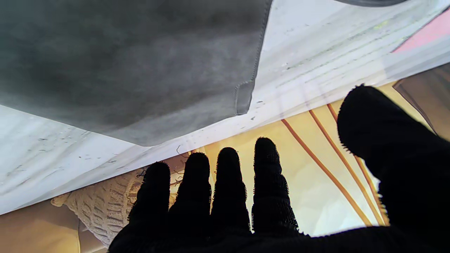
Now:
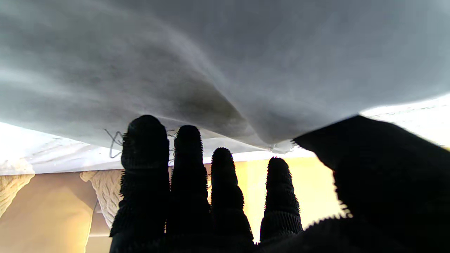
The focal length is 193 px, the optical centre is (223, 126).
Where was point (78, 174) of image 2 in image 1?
[48, 202]
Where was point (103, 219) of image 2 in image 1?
[91, 234]
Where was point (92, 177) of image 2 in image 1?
[66, 200]
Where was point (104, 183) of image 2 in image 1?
[81, 202]
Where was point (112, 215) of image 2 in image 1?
[101, 229]
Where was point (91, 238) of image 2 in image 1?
out of view
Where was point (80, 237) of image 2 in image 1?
out of view
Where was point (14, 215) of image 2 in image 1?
out of view
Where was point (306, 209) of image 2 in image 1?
hidden
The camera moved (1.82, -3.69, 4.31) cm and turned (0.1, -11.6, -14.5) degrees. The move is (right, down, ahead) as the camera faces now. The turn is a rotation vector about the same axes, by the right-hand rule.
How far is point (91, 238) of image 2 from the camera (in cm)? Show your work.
Same point in image 1: out of view, so can't triangulate
Estimated depth: about 40.0 cm
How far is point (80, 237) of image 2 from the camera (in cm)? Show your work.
Same point in image 1: out of view, so can't triangulate
Estimated depth: about 40.2 cm
